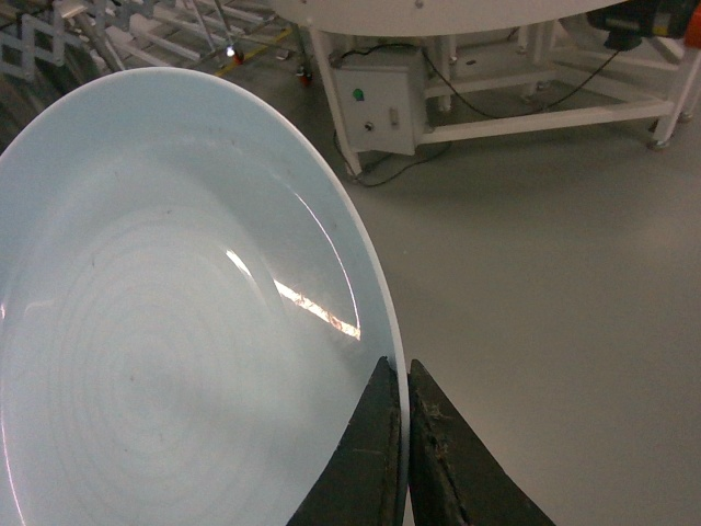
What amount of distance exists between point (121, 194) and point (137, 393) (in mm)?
65

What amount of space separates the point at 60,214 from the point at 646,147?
1.889m

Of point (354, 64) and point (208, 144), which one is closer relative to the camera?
point (208, 144)

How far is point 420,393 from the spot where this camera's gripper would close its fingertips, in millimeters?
19

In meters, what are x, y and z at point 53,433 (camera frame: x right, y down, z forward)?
(-0.100, 0.053, 0.144)

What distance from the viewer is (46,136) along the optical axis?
0.138 m

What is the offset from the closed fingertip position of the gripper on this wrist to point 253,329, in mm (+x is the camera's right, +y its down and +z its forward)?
(-38, -7, 22)

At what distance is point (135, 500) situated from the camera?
0.130m

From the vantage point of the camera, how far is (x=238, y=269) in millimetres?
127

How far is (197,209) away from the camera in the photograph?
0.135 m

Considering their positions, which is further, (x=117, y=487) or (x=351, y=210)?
(x=117, y=487)

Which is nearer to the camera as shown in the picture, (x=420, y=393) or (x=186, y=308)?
(x=420, y=393)

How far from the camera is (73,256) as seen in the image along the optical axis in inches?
5.95

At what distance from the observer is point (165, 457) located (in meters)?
0.128

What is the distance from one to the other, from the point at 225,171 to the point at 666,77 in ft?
6.601

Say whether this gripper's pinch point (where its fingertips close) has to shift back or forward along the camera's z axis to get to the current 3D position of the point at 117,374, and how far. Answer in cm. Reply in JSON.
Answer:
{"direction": "forward", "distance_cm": 3.8}

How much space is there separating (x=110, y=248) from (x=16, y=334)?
5.1 centimetres

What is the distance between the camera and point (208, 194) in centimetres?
13.2

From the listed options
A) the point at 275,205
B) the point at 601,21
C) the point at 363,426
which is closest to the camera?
the point at 363,426

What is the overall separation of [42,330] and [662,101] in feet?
5.960

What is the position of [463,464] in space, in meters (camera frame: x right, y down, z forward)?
(0.017, 0.030, 0.068)

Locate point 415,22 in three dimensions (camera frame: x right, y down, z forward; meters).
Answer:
(0.150, -0.646, 1.121)

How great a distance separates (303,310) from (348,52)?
4.888 feet

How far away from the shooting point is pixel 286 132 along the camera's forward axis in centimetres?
10.0

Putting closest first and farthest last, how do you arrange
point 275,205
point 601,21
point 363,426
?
1. point 363,426
2. point 275,205
3. point 601,21

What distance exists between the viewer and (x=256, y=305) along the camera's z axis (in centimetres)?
12.4

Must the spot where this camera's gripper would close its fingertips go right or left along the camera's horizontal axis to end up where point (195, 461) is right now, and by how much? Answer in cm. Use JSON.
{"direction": "left", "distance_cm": 5.5}
